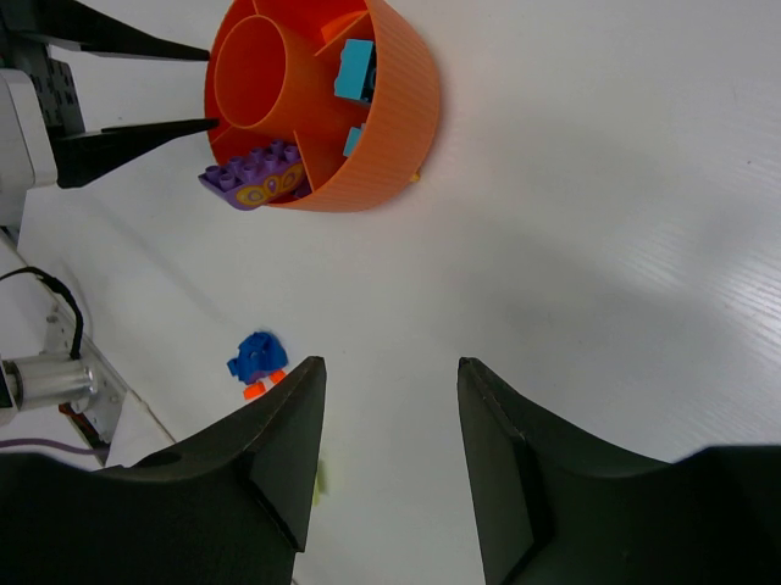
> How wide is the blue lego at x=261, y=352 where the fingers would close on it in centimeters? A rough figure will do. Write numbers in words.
Four centimetres
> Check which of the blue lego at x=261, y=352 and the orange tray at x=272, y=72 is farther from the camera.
The blue lego
